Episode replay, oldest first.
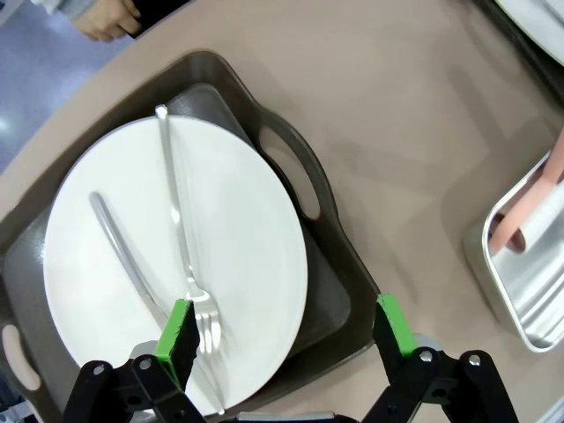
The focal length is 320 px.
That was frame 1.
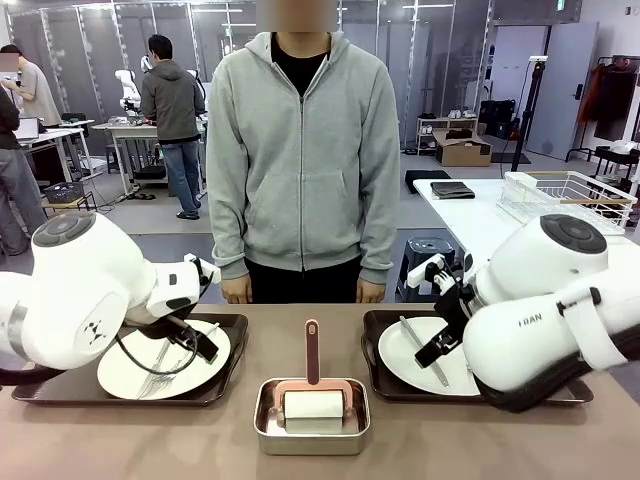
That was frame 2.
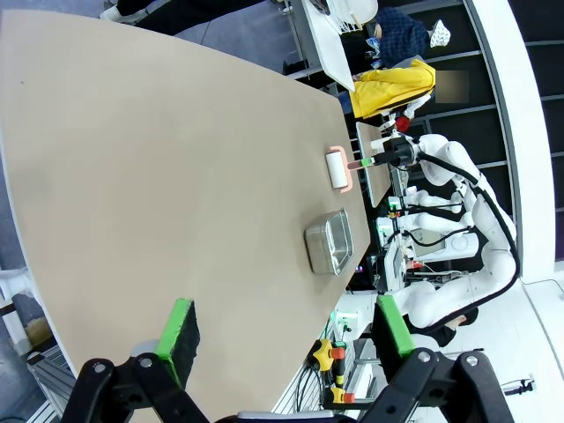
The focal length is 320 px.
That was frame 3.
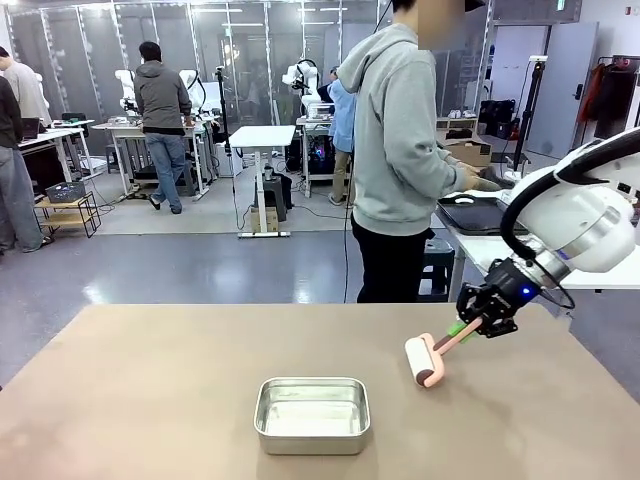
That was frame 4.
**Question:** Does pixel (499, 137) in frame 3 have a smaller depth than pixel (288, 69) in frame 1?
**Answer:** Nope

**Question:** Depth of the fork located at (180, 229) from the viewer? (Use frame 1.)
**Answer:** About 10 inches

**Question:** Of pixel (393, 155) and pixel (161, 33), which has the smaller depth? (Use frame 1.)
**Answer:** Pixel (393, 155)

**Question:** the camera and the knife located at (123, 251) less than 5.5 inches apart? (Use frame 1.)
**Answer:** Nope

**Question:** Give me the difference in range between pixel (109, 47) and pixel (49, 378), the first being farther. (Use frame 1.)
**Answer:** About 36 inches

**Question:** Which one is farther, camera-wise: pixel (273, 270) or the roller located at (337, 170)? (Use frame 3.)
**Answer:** The roller located at (337, 170)

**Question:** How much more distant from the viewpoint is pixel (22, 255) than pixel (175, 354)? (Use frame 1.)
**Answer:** About 7 inches

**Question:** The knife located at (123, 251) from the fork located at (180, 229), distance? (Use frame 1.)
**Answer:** About 2 inches

